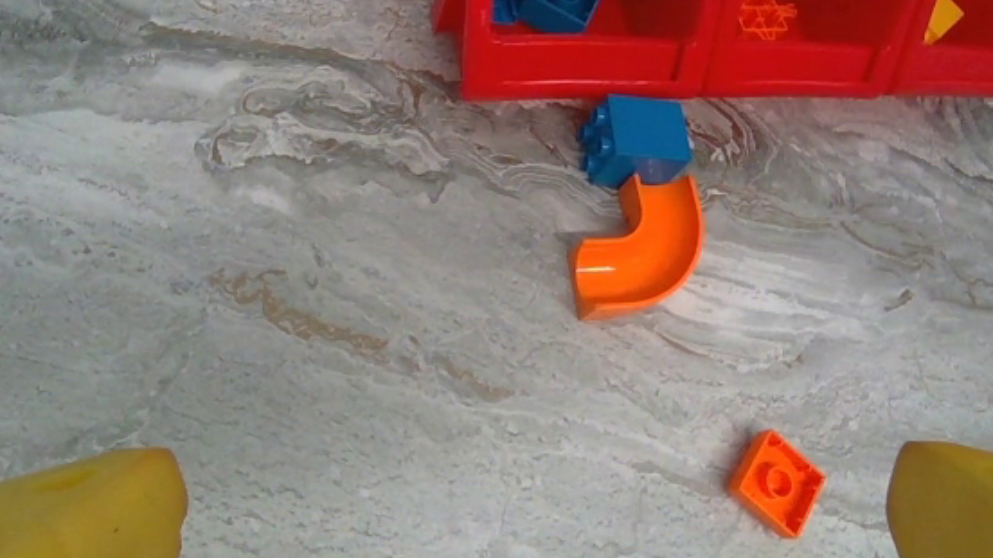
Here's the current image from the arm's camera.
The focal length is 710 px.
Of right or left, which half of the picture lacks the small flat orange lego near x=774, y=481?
left
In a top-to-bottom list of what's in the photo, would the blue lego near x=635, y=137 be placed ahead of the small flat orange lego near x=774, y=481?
yes
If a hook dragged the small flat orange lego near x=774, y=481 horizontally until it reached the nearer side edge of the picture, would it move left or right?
right
